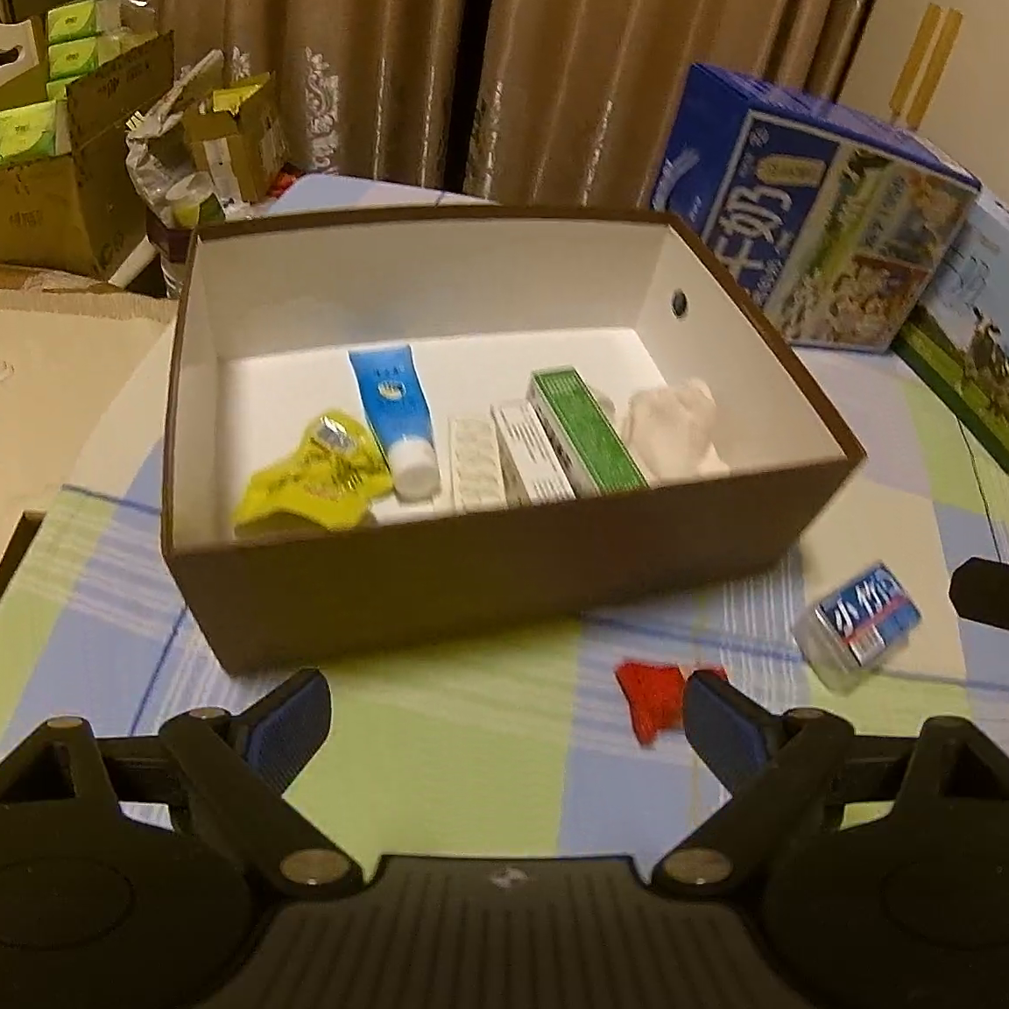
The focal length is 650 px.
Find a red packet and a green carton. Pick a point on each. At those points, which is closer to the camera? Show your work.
Red packet: at (652, 699), depth: about 32.9 cm
Green carton: at (588, 428), depth: about 37.9 cm
Comparison: 32.9 < 37.9
Closer to the camera: red packet
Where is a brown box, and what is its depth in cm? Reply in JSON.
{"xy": [488, 578], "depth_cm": 29.8}
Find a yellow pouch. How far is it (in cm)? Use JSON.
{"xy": [314, 483], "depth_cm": 36.0}
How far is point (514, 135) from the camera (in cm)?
136.5
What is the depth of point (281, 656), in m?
0.31
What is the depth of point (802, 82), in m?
1.05
